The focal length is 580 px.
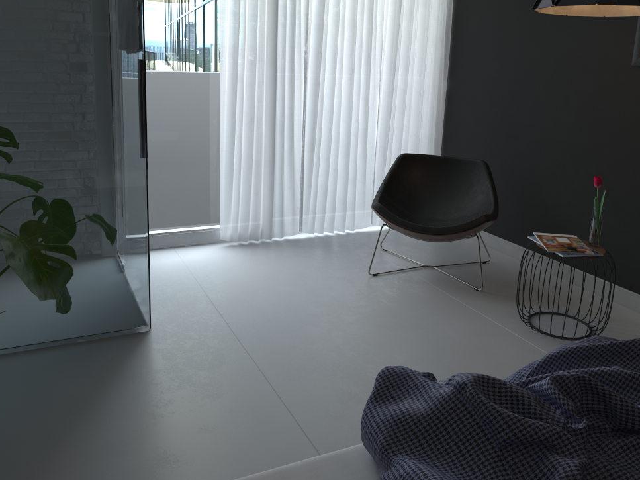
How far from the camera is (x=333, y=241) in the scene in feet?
14.1

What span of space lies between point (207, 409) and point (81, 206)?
103 centimetres

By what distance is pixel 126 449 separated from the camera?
6.67 ft

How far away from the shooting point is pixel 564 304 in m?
3.35

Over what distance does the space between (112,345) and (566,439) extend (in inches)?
82.4

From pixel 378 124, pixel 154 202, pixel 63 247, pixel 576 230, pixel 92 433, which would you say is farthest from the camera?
pixel 378 124

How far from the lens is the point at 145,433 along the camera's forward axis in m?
2.11

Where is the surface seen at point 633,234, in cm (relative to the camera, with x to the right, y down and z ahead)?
(174, -3, 325)

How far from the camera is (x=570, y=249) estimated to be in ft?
9.31

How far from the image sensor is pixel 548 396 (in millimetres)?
1295

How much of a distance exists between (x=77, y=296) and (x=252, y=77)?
188 cm

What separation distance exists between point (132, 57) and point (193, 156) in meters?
1.53

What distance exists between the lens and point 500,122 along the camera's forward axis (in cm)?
406

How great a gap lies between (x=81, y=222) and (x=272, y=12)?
2.00 metres

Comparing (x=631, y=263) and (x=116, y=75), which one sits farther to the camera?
(x=631, y=263)

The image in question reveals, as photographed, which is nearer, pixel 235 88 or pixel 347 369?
pixel 347 369

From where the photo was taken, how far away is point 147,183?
8.68 feet

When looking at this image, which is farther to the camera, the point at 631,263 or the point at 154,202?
the point at 154,202

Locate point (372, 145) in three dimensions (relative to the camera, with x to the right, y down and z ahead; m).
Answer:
(0.40, -0.72, 4.41)

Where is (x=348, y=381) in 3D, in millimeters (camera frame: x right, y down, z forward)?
(118, 582, 2492)

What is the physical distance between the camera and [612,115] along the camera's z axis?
327cm

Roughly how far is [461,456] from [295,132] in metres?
3.21

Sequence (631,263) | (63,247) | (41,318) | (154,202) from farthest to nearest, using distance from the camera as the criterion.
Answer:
(154,202)
(631,263)
(41,318)
(63,247)
